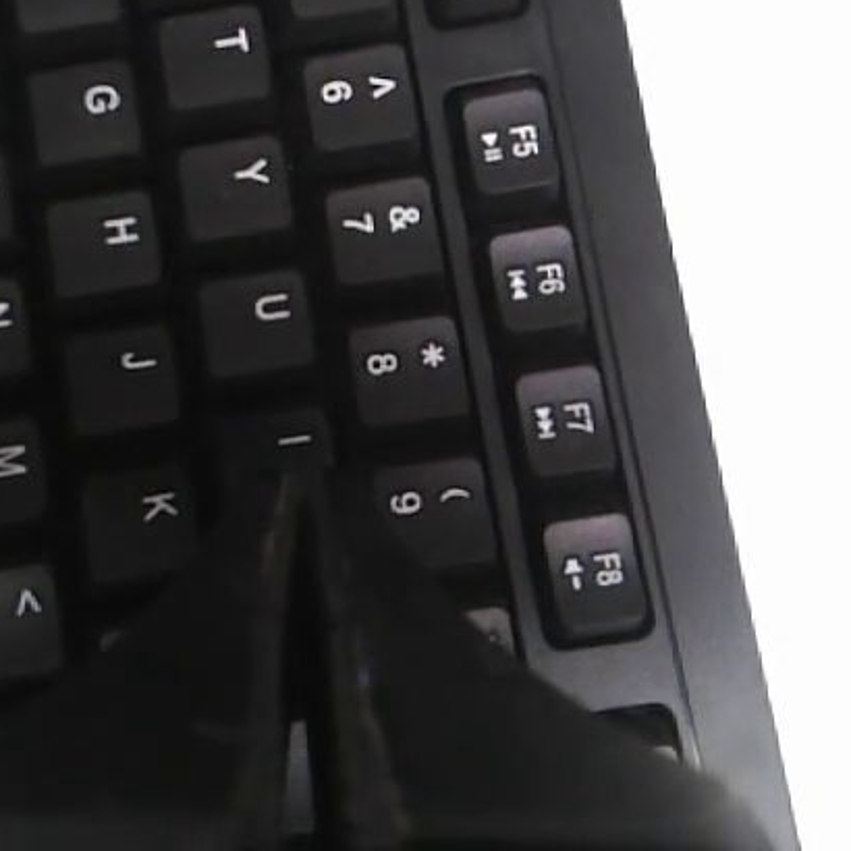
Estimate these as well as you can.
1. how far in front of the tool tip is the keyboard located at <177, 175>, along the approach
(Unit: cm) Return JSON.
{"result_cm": 4}
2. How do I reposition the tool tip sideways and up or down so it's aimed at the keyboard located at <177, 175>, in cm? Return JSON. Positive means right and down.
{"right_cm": -2, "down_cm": -4}
